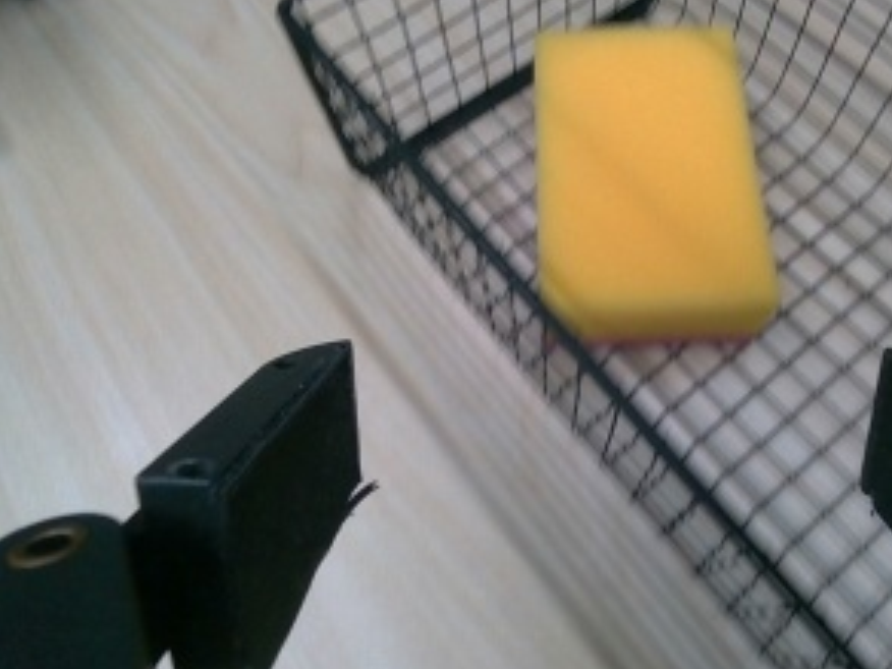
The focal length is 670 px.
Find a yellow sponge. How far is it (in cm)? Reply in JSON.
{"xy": [649, 178], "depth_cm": 20.4}
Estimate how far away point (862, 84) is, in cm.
25.6
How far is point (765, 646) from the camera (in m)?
0.180
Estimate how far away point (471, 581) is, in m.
0.190
